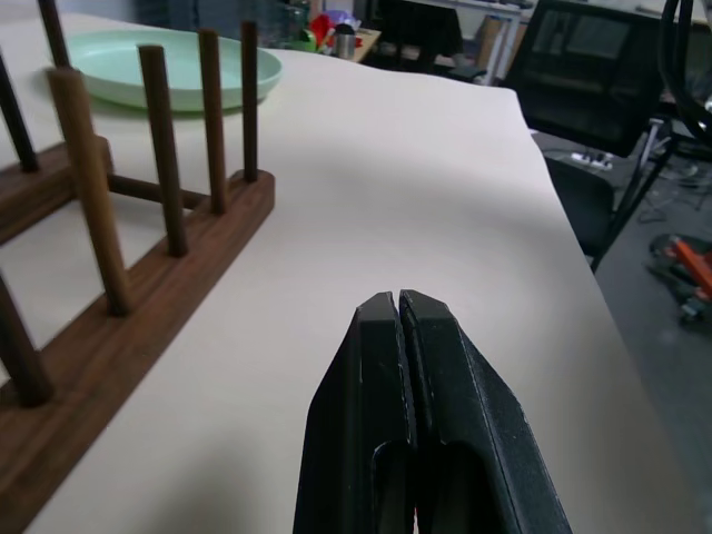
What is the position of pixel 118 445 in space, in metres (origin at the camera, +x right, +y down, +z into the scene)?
(-0.071, 0.053, 0.131)

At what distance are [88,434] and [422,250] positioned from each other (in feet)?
0.567

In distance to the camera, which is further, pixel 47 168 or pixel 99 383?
pixel 47 168

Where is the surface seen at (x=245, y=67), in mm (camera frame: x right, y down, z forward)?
(-52, -96, 208)

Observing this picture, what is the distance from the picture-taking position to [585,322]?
0.710 feet

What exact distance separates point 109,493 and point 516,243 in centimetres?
23.5

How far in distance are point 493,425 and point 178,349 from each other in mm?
132

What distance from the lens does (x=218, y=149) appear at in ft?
0.619

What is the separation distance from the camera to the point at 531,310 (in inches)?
8.50

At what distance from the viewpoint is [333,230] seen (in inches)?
9.63

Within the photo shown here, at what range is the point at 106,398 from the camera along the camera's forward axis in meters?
0.131

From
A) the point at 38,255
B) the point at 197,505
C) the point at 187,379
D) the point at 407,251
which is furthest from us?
the point at 407,251

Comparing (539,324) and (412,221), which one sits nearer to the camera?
(539,324)

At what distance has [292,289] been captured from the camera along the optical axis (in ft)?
0.656

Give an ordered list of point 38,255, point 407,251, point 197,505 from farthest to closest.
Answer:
point 407,251 → point 38,255 → point 197,505

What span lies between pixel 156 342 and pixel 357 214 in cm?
14.3

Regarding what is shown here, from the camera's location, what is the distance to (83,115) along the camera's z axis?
107mm

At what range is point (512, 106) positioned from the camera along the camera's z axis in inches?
21.02

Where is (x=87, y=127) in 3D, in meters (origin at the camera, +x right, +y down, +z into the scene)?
(-0.067, -0.036, 0.109)

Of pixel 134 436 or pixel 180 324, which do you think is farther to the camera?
pixel 180 324

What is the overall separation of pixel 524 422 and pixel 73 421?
11.7cm

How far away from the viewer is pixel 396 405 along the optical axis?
0.205 feet
